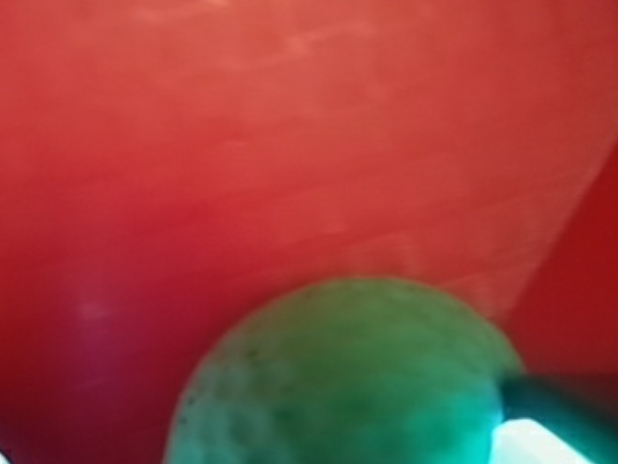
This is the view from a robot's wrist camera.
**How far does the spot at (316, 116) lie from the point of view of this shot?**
Approximately 8.5 centimetres.

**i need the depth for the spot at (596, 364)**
9.1 centimetres or so.

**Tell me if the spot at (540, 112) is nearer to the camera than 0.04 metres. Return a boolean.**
False

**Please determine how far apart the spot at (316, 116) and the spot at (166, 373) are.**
My estimate is 4.2 centimetres.

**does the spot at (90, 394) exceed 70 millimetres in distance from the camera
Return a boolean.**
True

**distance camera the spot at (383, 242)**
About 9.1 centimetres.

